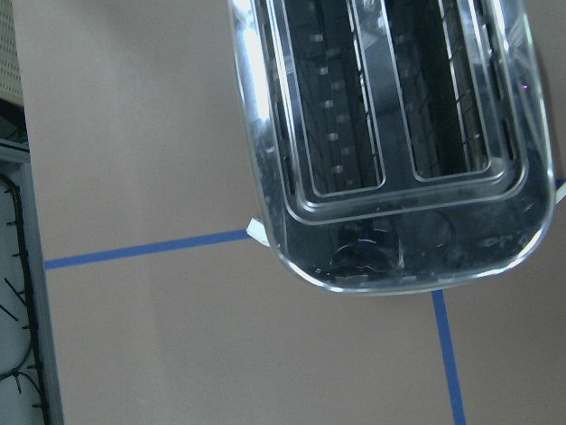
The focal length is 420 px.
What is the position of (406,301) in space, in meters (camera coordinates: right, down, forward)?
(0.116, 0.083, 0.392)

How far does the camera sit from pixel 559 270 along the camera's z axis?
37.1 centimetres

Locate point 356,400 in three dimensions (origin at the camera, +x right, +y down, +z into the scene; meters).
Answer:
(0.069, 0.178, 0.396)

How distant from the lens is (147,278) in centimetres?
43.5

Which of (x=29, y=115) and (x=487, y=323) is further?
(x=29, y=115)

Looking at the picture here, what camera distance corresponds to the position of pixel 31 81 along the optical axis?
18.28 inches

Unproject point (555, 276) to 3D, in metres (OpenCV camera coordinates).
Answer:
(0.243, 0.057, 0.372)

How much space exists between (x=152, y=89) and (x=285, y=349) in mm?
299

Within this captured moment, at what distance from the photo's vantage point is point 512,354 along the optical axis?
0.375 m

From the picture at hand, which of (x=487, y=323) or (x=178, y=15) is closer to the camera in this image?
(x=487, y=323)

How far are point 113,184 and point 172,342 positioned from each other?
0.577ft

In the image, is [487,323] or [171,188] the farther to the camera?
[171,188]

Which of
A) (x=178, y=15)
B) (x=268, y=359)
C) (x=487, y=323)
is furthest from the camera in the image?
(x=178, y=15)

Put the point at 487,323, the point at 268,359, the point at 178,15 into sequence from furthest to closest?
1. the point at 178,15
2. the point at 268,359
3. the point at 487,323

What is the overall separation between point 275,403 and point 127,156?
0.293 metres

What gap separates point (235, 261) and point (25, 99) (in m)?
0.299

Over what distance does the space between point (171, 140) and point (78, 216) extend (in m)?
0.131

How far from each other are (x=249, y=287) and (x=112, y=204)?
171mm

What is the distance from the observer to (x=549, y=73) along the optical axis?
37.7cm

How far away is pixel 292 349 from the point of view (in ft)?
1.338

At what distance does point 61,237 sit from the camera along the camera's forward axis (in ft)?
1.484

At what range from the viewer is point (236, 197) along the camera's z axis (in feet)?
1.384

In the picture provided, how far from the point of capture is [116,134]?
0.445m
